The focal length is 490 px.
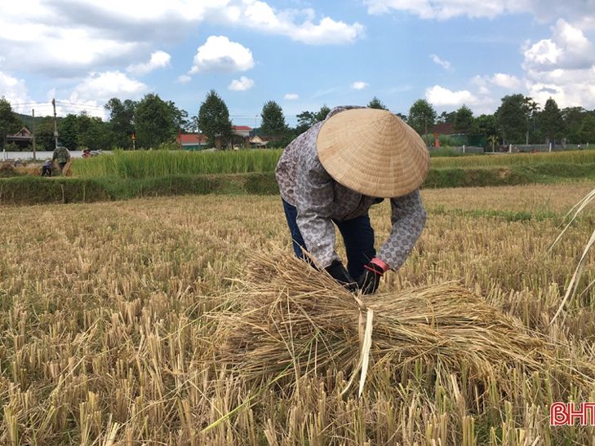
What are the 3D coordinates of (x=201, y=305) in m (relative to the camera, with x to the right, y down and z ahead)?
(-0.55, 0.47, 2.74)

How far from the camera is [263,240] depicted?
5.12 m

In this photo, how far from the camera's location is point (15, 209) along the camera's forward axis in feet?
31.9

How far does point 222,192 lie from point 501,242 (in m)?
9.07

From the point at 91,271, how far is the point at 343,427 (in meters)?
2.86

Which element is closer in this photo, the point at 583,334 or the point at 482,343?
the point at 482,343

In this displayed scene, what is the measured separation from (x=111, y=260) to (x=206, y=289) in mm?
1381

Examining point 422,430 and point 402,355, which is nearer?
point 422,430

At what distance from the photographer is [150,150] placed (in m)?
13.5

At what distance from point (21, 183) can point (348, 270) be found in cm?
1051

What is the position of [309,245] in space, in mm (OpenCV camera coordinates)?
(52, 98, 2085)

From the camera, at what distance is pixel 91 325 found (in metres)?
2.36

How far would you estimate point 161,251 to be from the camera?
4.47m

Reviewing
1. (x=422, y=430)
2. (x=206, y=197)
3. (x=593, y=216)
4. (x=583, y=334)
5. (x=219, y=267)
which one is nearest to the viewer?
(x=422, y=430)

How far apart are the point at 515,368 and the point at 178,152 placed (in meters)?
12.8

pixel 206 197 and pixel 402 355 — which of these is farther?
pixel 206 197

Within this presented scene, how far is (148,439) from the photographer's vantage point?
1.41 m

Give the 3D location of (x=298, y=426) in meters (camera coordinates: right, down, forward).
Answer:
(0.00, 0.59, 1.41)

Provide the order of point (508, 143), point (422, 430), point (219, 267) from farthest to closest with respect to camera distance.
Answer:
1. point (508, 143)
2. point (219, 267)
3. point (422, 430)

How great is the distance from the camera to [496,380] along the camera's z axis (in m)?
1.57

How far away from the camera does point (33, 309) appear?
2.67 meters

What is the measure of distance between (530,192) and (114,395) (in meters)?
12.4

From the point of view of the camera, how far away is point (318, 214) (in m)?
2.17
